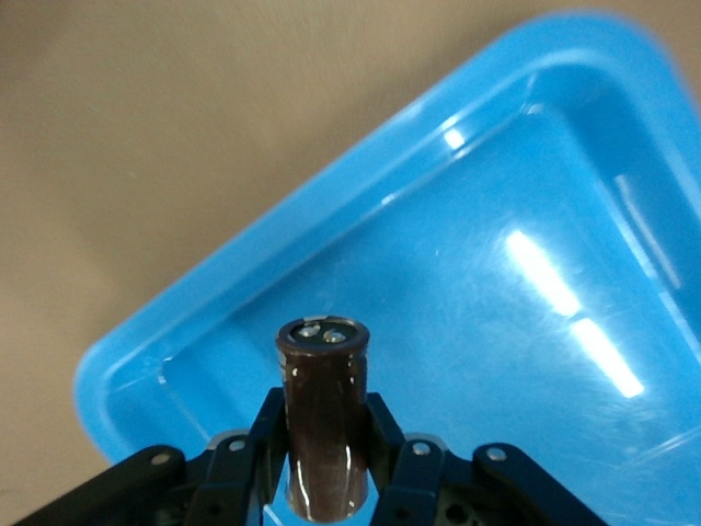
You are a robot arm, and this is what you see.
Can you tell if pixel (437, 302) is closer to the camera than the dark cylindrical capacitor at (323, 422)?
No
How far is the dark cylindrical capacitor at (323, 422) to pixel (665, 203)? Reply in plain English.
It comes to 5 inches.
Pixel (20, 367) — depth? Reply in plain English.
That's 9 inches.
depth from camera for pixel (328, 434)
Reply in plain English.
About 5 inches from the camera.
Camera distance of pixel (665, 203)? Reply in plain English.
That's 6 inches.
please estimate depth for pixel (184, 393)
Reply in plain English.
8 inches or so.
